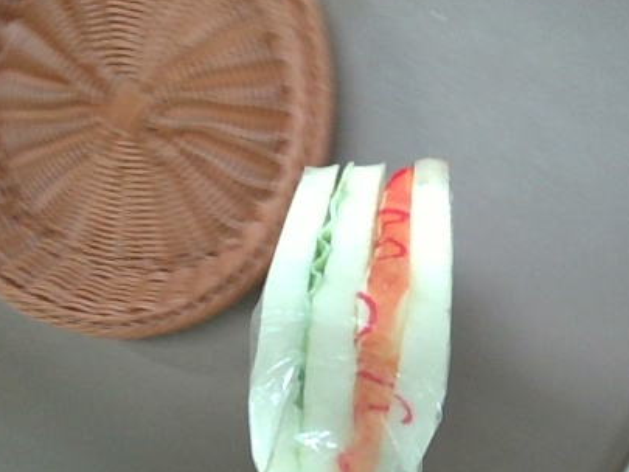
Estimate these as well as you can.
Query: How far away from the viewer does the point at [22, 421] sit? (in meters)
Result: 0.489 m or so.
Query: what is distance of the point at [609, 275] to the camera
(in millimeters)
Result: About 369 mm.
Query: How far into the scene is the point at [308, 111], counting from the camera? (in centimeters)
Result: About 35.8 cm.
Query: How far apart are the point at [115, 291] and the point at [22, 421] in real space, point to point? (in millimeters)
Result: ~158 mm
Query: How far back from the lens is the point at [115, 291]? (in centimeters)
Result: Its depth is about 42.5 cm.
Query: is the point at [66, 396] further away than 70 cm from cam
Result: No
